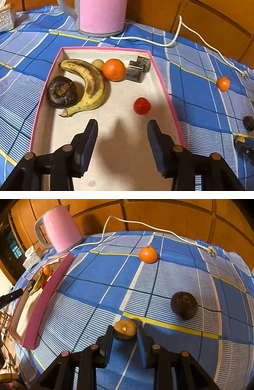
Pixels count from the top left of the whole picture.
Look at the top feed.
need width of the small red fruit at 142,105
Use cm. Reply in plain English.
The small red fruit at 142,105 is approximately 2.5 centimetres in width.
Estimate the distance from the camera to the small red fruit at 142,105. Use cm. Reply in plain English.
The camera sees the small red fruit at 142,105 at a depth of 18.9 centimetres.
